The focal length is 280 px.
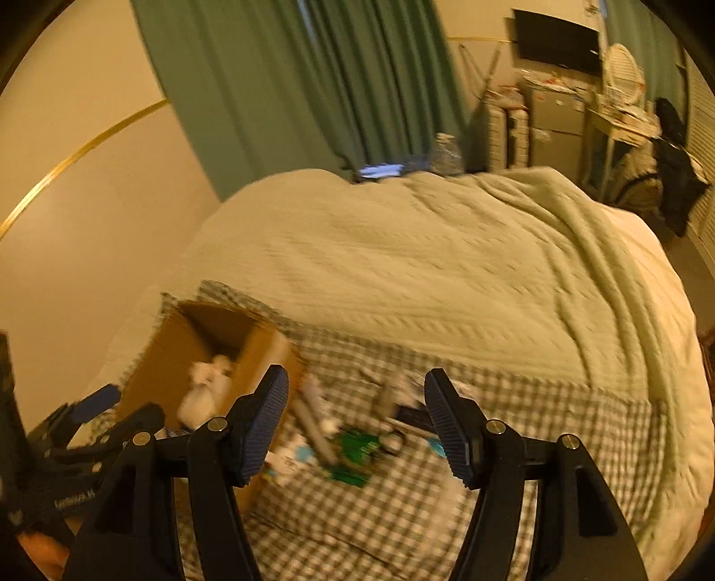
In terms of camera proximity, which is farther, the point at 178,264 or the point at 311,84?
the point at 311,84

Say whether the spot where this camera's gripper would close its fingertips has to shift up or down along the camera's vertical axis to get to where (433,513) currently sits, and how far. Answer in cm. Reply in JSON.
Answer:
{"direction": "down", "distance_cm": 21.2}

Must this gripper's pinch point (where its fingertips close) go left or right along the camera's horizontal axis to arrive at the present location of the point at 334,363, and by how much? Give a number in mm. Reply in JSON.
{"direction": "left", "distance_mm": 34}

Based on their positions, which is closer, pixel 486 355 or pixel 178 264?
pixel 486 355

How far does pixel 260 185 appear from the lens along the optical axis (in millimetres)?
782

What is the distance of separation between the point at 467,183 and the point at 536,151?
1.361 metres

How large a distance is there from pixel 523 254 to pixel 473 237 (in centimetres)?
10.8

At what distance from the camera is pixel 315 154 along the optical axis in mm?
1502

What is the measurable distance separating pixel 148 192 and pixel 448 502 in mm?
983

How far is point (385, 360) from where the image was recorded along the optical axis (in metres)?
0.398

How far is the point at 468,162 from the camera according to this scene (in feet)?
6.128

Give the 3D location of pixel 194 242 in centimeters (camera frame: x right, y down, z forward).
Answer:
(-44.7, -16.0, 65.7)

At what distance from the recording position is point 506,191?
1.858 feet

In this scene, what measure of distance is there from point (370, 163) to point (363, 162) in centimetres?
9.2

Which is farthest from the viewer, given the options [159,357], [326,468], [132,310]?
[132,310]

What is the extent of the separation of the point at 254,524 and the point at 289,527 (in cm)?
5.7

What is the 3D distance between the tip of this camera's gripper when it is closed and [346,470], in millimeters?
250

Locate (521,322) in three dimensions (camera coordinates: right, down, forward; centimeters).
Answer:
(24.6, 3.4, 35.8)

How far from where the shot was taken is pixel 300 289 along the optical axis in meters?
0.514

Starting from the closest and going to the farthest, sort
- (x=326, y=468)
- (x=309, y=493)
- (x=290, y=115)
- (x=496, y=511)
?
(x=496, y=511)
(x=309, y=493)
(x=326, y=468)
(x=290, y=115)

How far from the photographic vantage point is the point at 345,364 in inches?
15.98

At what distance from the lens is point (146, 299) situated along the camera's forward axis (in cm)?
54.0

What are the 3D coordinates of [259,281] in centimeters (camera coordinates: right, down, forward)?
(-20.3, -3.8, 55.6)

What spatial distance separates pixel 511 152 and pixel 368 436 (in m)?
1.888

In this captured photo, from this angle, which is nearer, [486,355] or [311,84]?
[486,355]

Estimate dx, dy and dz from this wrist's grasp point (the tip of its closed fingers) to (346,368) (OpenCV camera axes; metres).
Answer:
(-0.015, 0.066, 0.273)

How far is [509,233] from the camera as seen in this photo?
47.3 cm
